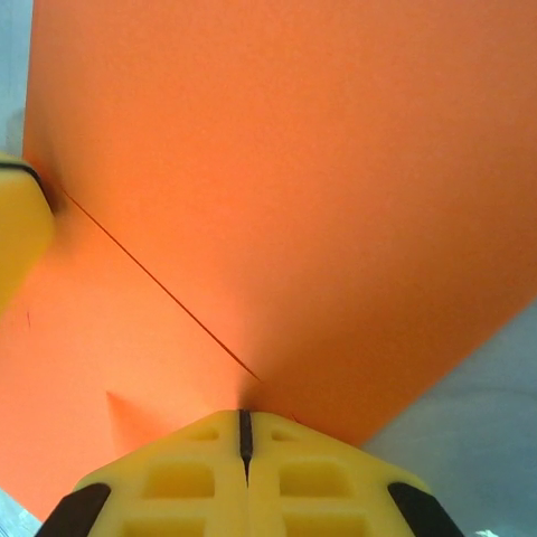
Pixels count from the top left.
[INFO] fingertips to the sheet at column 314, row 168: 5.8cm
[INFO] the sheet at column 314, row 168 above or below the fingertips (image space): above
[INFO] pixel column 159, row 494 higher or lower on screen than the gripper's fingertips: lower
